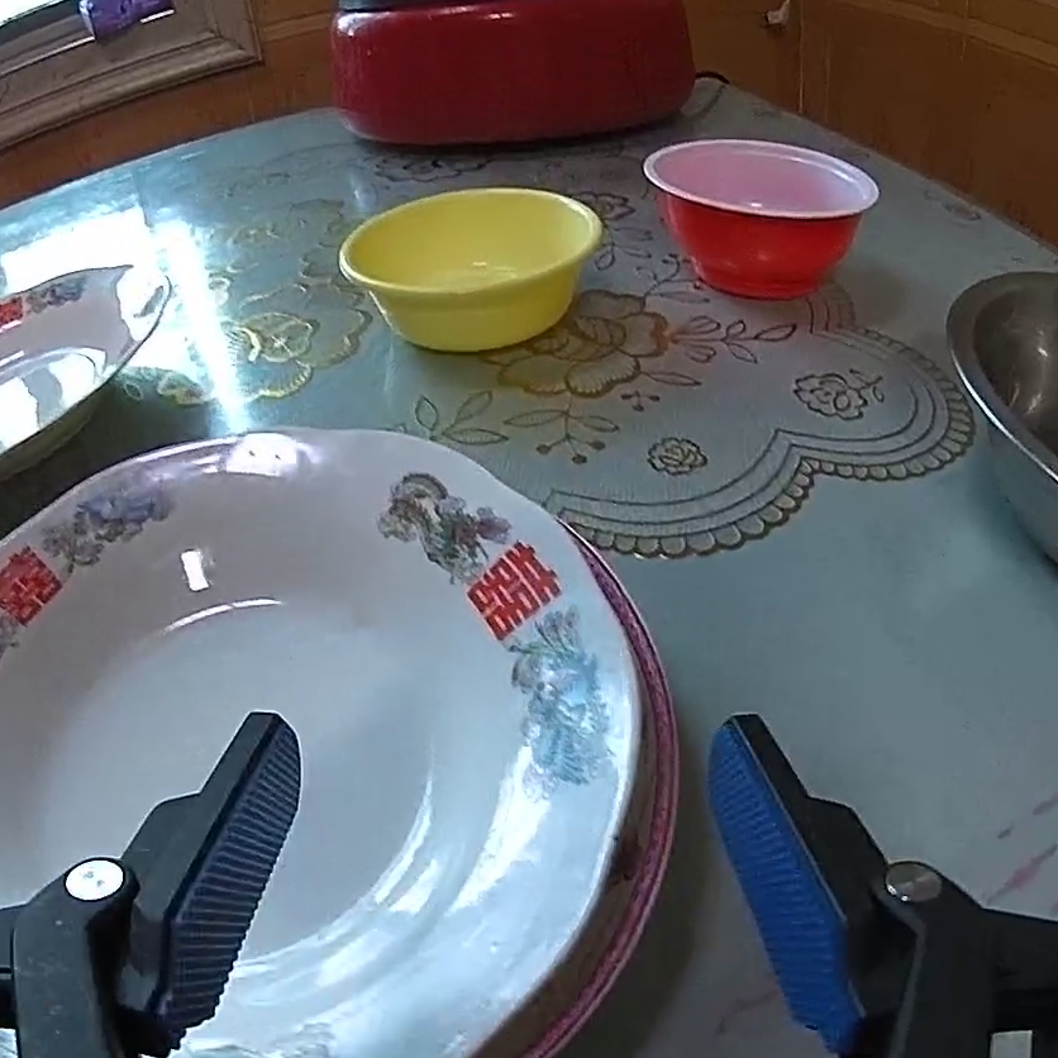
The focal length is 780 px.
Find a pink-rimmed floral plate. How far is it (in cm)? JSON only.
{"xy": [367, 590], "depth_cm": 22.2}
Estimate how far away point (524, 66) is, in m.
0.521
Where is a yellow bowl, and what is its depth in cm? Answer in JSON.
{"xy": [515, 281], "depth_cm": 30.2}
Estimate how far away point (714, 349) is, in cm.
33.3
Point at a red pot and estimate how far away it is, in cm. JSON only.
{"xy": [494, 41], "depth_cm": 51.1}
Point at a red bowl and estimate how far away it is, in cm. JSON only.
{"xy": [761, 218], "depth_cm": 31.4}
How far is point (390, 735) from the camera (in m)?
0.197
